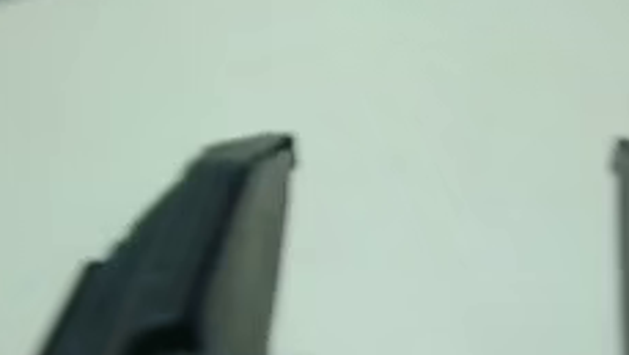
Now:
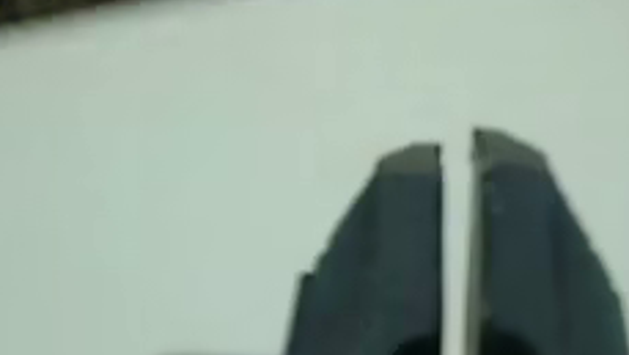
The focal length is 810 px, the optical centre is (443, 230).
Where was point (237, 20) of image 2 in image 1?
[4, 38]
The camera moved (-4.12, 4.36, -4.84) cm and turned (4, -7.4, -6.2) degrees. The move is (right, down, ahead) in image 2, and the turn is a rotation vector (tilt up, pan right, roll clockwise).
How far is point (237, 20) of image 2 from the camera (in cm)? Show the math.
In image 1: (4, 38)
Lens distortion: small
With the camera's turn undone = (4, 38) rotated by (-4, 7.4, 6.2) degrees = (155, 68)
Parallax in x = 155 - 237 = -82 px
Pixels from centre = 155 - 443 = -288 px
Depth = (focal length × move right - pixels from centre × move ahead) / parallax = (810 × (-4.12) - (-288) × (-4.84)) / (-82) = (-3337.2 - 1393.92) / (-82) = -4731.12 / (-82) = 57.7 cm
